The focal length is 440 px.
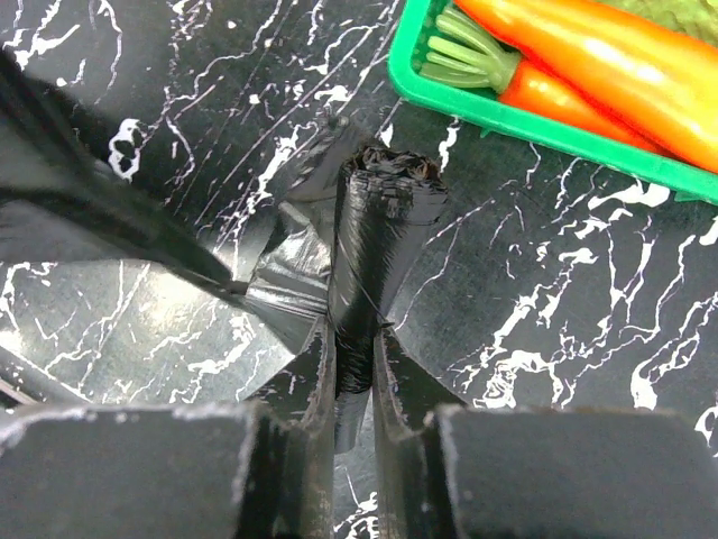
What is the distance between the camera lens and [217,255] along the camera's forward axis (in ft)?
1.006

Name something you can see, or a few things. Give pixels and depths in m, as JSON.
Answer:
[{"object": "trash bag", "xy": [376, 241], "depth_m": 0.108}]

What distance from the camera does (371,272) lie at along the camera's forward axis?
112mm

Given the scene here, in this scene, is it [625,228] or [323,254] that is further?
[625,228]

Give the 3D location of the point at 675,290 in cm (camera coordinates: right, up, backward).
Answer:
(20.4, -1.0, -28.3)

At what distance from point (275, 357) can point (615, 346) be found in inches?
9.16

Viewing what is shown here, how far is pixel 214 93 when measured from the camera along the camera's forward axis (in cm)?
29.1

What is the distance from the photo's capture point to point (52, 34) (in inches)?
11.59

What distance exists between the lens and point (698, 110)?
0.198 m

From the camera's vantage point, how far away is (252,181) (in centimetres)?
29.7

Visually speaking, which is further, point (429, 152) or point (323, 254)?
point (429, 152)

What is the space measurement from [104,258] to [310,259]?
0.243 meters

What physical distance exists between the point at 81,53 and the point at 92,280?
15.6 centimetres

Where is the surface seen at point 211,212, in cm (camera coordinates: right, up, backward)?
(-10.5, 4.2, -30.3)

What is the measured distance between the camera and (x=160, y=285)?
31.4 cm

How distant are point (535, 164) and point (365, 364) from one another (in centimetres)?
20.7

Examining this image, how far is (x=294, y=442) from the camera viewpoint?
0.043m

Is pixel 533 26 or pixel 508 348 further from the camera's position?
pixel 508 348
